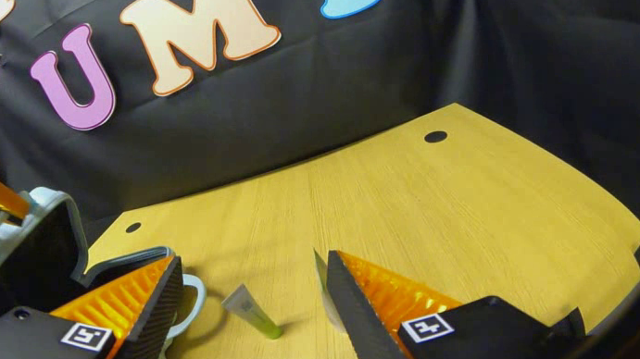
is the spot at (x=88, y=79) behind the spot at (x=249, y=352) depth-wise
Yep.
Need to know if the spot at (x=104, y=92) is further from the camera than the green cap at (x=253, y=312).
Yep.
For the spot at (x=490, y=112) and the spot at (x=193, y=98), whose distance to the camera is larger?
The spot at (x=490, y=112).
